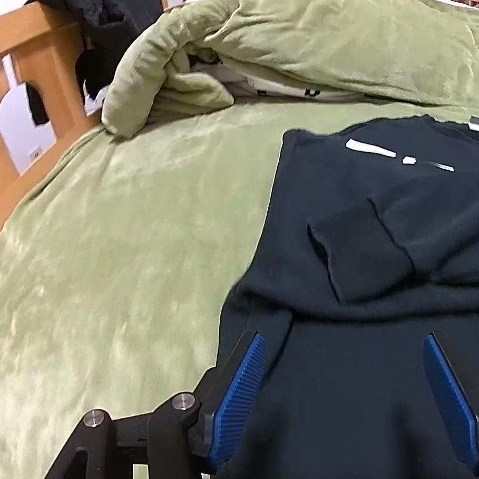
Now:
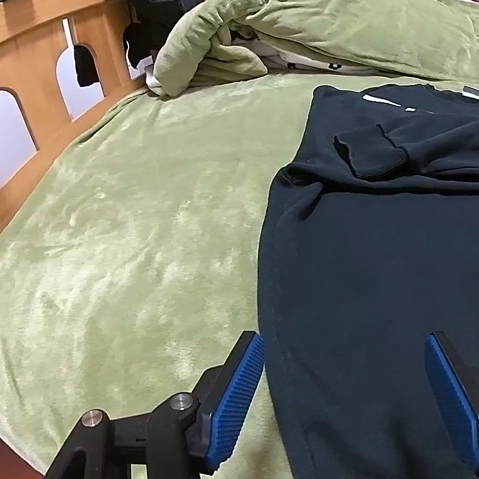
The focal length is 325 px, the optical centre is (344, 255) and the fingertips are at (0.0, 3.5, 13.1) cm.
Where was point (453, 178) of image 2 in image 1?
[474, 287]
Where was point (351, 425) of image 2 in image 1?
out of view
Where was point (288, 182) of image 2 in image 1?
[245, 308]
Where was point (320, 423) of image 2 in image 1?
out of view
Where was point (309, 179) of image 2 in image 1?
[273, 306]
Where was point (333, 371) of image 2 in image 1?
out of view
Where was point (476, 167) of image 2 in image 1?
out of view
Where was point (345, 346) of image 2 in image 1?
out of view
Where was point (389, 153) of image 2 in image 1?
[387, 258]
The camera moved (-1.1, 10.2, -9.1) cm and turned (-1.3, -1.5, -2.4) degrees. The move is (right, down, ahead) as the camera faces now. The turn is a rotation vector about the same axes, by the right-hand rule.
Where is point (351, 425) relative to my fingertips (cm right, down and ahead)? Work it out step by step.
Same point in image 1: out of view, so can't triangulate
Estimated depth ~ 15.6 cm
Right of the camera ~ 0.4 cm
Down from the camera ~ 9.0 cm
Offset = (right, down, depth) - fingertips = (0.4, 9.0, 15.6) - (0.0, 3.5, 13.1) = (0.4, 5.5, 2.5) cm
If I closed now, would that point be between the fingertips? no
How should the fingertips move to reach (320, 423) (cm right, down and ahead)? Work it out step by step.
Same point in image 1: out of view, so can't triangulate
Estimated depth ~ 15.7 cm
Right of the camera ~ -1.3 cm
Down from the camera ~ 9.0 cm
Offset = (right, down, depth) - fingertips = (-1.3, 9.0, 15.7) - (0.0, 3.5, 13.1) = (-1.3, 5.5, 2.6) cm
If I closed now, would that point be between the fingertips? no
